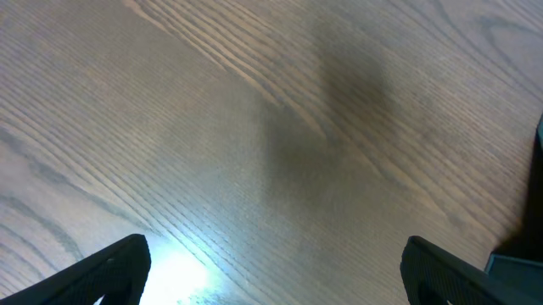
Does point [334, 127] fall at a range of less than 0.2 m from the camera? no
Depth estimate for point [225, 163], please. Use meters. It's about 0.294 m away.
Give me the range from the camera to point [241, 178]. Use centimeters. It's about 29.3 cm away.
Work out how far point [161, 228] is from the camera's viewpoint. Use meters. It's about 0.278 m away.
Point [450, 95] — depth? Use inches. Roughly 13.0 in from the viewpoint.
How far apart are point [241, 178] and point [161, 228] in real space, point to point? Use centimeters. My estimate is 9.5 cm.
